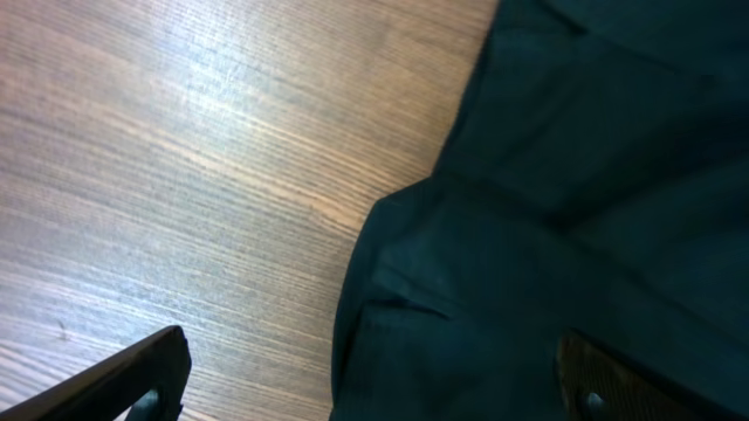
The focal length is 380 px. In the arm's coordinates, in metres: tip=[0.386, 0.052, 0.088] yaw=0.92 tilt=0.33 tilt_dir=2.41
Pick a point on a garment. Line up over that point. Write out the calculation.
Garment: pixel (570, 227)
Where the gripper would land: (367, 252)
Offset right in the image ≈ 0.105 m
Offset up in the image ≈ 0.013 m
Image right, in the arm's axes = (cos(yaw), sin(yaw)) = (cos(0.92), sin(0.92)) = (0.606, 0.796)
Image up, in the arm's axes = (-sin(yaw), cos(yaw)) = (-0.796, 0.606)
Move = offset right × image right + offset up × image up = 0.105 × (0.606, 0.796) + 0.013 × (-0.796, 0.606) = (0.053, 0.091) m
Target = tip + move = (0.386, 0.052) + (0.053, 0.091) = (0.439, 0.143) m
Distance to move = √(0.053² + 0.091²) = 0.105 m
Lined up already (within 0.02 m)? 0.105 ≥ 0.02, so no
